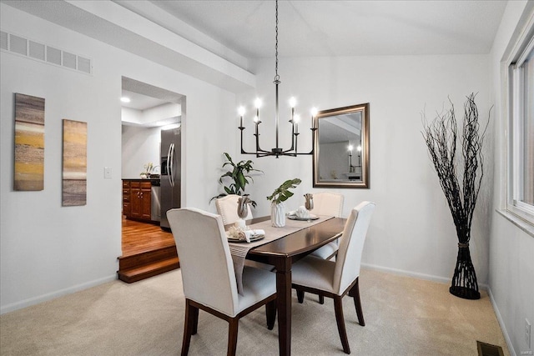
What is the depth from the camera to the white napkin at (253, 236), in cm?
195.8
